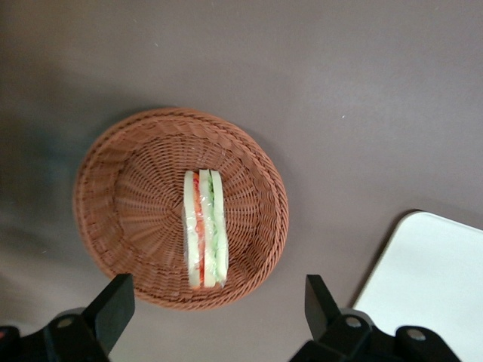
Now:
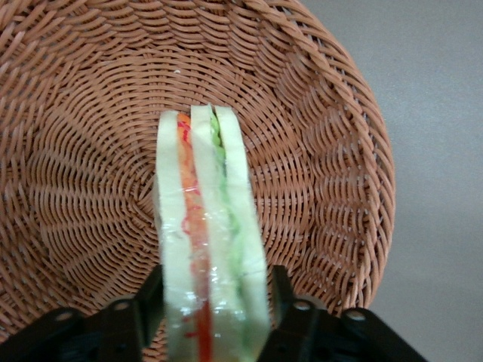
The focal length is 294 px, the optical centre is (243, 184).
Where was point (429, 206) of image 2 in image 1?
[318, 216]
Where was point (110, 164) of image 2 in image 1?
[158, 190]
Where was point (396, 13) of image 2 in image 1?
[303, 123]
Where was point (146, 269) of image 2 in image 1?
[174, 241]
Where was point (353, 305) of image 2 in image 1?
[269, 262]
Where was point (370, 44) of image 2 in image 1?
[290, 136]
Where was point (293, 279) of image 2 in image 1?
[248, 249]
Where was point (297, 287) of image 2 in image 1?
[249, 253]
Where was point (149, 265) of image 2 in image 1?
[176, 239]
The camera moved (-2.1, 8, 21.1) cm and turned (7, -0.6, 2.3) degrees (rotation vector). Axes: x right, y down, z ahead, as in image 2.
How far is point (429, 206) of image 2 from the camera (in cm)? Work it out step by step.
Match in image 1: (318, 216)
Lens distortion: small
With the camera's turn undone = (318, 216) rotated by (-7, 0.6, -2.3) degrees = (325, 250)
Disparity in x = 325 − 429 = -104 px
Pixels from centre = 325 − 243 = 82 px
Depth = (focal length × move right − pixels from centre × move ahead) ÷ disparity = (294 × (-2.1) − 82 × 21.1) ÷ (-104) = (-617.4 − 1730.2) ÷ (-104) = -2347.6 ÷ (-104) = 22.6 cm
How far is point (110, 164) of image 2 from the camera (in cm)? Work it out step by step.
Match in image 1: (158, 190)
Lens distortion: small
With the camera's turn undone = (158, 190) rotated by (-7, 0.6, -2.3) degrees = (161, 230)
Disparity in y = 230 − 164 = 66 px
Pixels from centre = 230 − 184 = 46 px
Depth = (focal length × move down − pixels from centre × move ahead) ÷ disparity = (294 × 8 − 46 × 21.1) ÷ 66 = (2352 − 970.6) ÷ 66 = 1381.4 ÷ 66 = 20.9 cm
